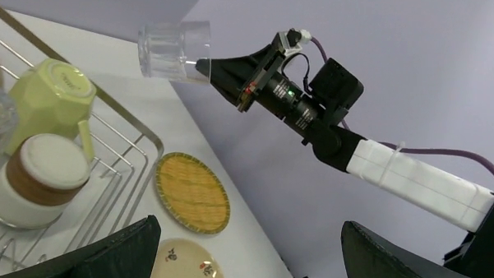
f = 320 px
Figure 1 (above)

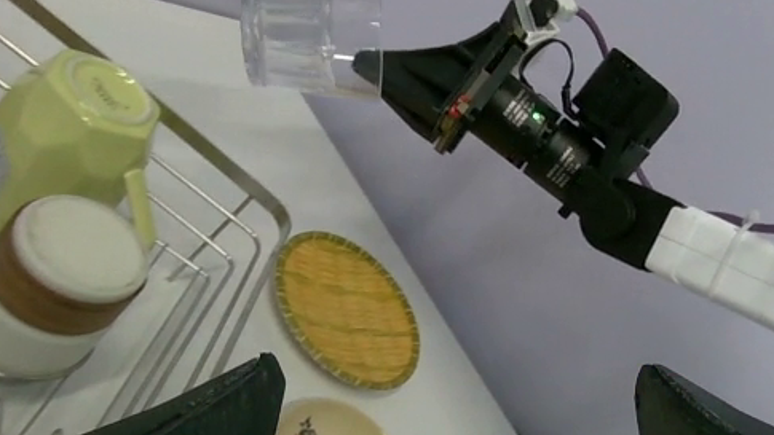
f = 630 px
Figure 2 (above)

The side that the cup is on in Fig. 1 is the left.
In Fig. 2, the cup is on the left.
